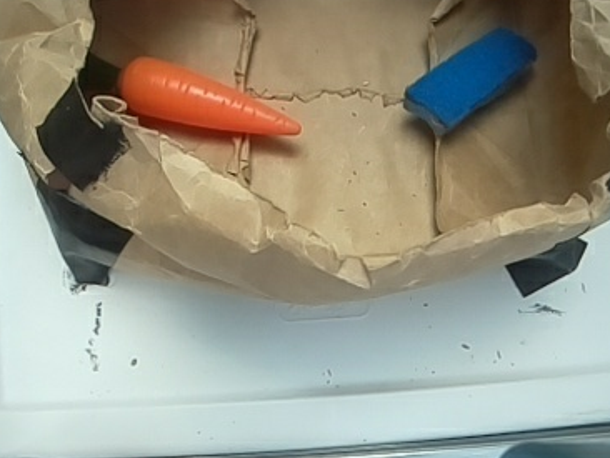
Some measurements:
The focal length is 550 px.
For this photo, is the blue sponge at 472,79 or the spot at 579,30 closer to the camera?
spot at 579,30
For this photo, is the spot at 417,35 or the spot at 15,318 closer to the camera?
spot at 15,318
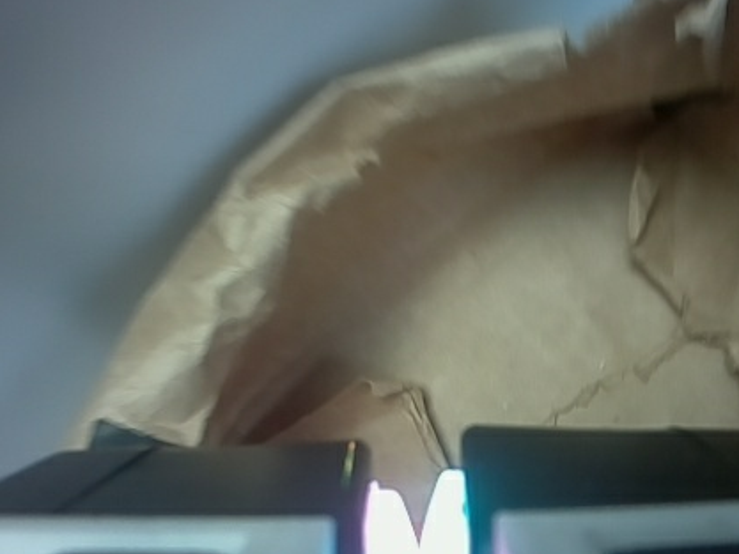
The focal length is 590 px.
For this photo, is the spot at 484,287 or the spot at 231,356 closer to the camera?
spot at 231,356
